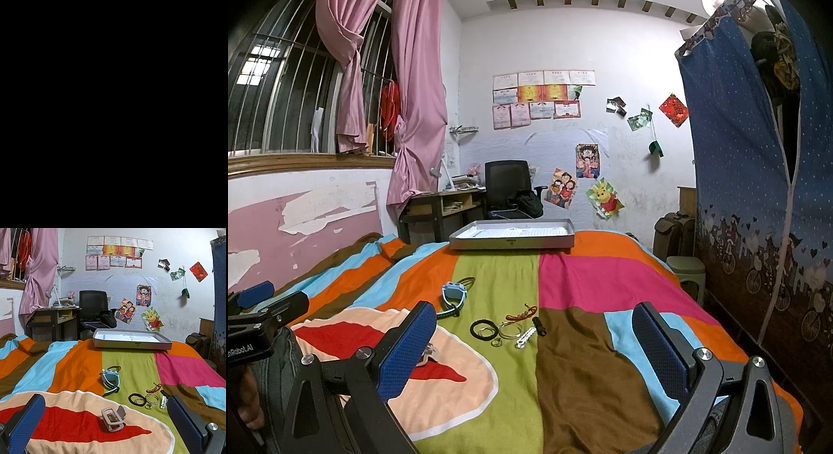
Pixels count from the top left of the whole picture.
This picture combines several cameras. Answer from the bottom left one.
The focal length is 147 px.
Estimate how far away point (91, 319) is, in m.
2.084
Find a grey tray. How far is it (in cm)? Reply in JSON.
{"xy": [132, 344], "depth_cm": 60.2}
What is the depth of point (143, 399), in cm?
44.3
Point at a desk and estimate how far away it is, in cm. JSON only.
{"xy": [51, 317], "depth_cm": 129.1}
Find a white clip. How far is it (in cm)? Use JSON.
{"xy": [163, 401], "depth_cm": 42.9}
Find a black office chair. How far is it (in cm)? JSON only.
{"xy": [93, 311], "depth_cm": 213.0}
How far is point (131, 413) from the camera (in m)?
0.368
